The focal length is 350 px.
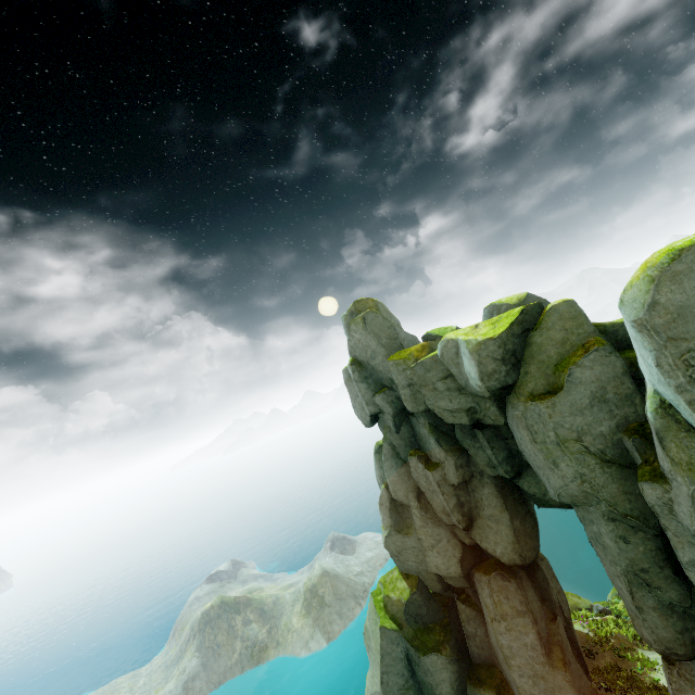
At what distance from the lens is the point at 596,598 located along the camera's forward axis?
39.4m

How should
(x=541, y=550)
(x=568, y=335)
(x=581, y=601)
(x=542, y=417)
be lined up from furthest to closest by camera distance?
(x=541, y=550) → (x=581, y=601) → (x=568, y=335) → (x=542, y=417)

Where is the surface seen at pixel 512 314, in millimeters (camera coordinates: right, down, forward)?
(5067, -1020, 10703)

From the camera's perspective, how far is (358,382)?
1688 cm

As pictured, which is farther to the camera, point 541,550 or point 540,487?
point 541,550

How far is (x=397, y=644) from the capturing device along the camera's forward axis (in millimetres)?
15789

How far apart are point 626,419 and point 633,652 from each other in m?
16.4

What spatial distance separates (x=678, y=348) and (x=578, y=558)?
178 feet

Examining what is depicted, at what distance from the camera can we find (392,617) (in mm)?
16672

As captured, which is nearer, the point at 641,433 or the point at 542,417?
the point at 641,433

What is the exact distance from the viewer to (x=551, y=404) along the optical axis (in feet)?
29.1

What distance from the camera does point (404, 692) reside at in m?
15.4

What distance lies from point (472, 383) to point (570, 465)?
3.19 meters

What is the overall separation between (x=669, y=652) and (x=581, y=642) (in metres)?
11.6

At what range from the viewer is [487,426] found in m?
12.1

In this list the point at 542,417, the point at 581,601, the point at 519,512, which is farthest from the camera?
the point at 581,601

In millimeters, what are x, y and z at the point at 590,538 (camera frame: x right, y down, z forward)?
(6821, 5356, 9766)

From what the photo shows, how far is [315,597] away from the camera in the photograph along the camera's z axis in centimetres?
4547

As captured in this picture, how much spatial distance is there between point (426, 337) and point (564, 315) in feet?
24.2

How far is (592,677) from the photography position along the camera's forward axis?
15.3 m

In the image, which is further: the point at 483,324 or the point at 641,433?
the point at 483,324

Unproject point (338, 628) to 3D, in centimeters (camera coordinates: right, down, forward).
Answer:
(-113, 3428, 4244)

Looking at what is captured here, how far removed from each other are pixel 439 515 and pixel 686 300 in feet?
42.0
